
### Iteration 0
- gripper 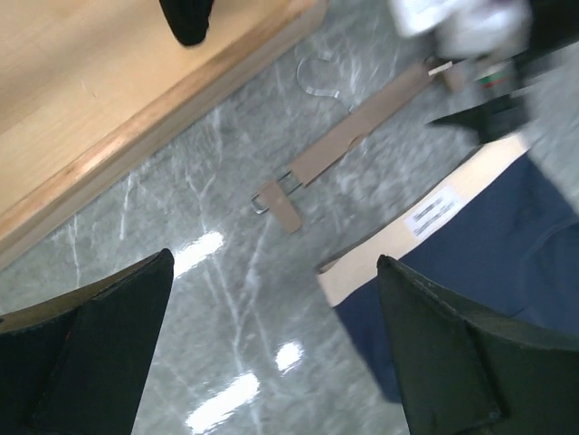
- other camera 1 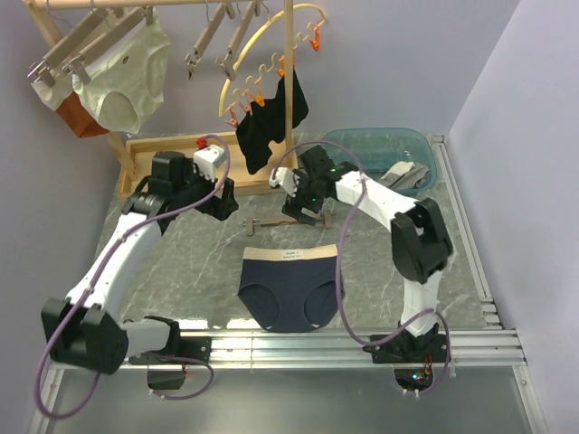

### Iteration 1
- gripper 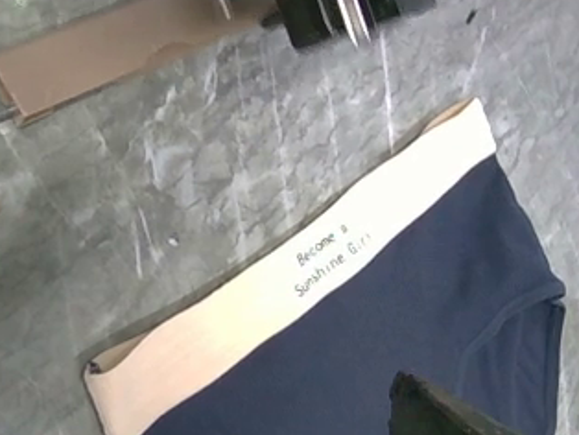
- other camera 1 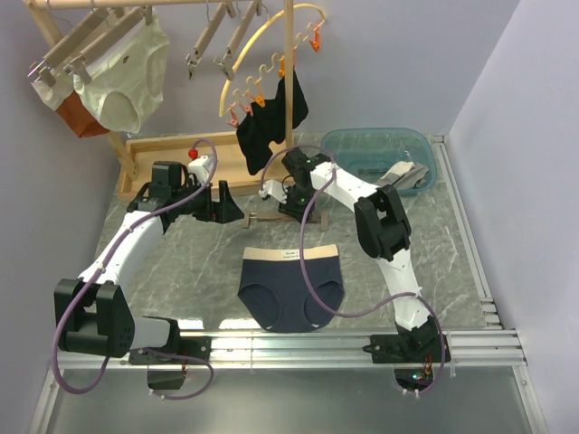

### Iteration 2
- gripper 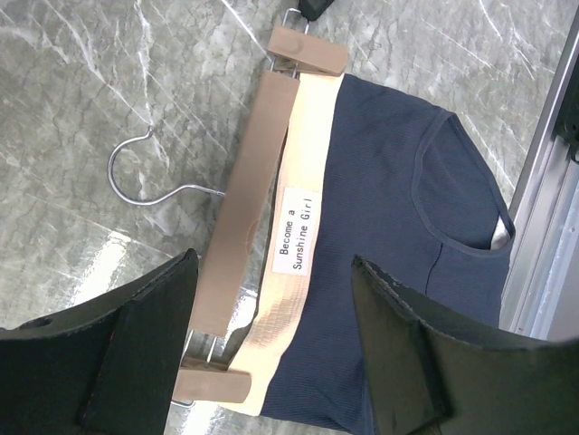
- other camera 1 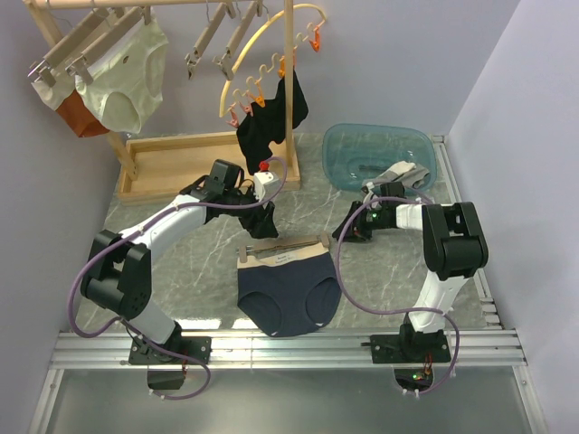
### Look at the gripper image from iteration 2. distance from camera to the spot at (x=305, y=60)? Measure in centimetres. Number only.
24.8

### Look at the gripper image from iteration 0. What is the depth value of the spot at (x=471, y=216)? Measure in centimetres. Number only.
37.4

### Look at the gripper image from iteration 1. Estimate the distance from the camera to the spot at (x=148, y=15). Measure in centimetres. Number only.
32.3

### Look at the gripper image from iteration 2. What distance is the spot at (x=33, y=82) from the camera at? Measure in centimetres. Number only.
22.2

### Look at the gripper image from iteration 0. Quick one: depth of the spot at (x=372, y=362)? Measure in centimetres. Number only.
34.8

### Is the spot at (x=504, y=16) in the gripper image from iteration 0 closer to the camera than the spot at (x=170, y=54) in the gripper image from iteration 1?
Yep.

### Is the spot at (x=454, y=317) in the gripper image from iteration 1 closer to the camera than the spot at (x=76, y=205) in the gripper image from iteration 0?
Nope.

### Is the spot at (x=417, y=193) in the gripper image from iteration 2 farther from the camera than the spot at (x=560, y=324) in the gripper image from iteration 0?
Nope.

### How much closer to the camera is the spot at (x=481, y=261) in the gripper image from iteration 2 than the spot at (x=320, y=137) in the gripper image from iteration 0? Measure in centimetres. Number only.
5.1

